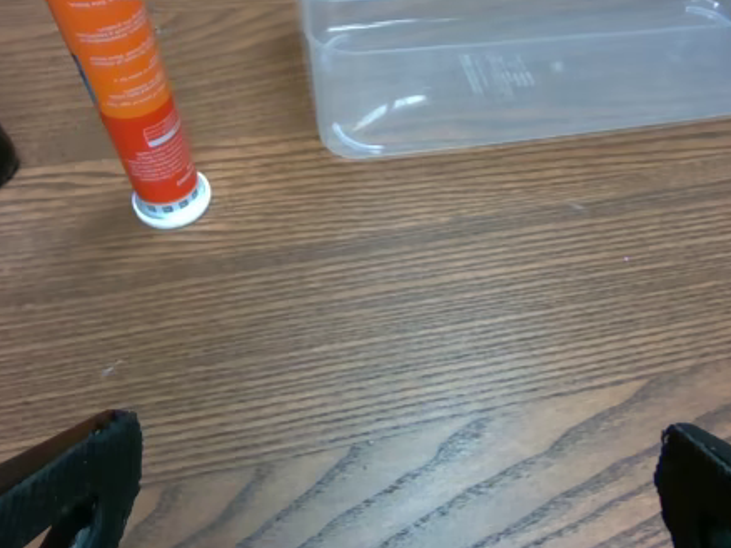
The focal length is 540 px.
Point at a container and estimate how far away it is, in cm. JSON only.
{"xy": [483, 45], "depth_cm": 22.3}
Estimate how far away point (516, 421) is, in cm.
20.0
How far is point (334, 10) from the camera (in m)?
0.194
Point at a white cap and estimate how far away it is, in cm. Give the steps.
Pixel: (167, 216)
Endpoints: (137, 216), (211, 193)
Size in the image = √((211 - 137)² + (216 - 193)²) = 77 px
Actual size ≈ 3.3 cm
Distance from the camera = focal length · actual size / size in the image = 540 · 3.3 / 77 = 23.1 cm
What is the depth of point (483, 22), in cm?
21.2
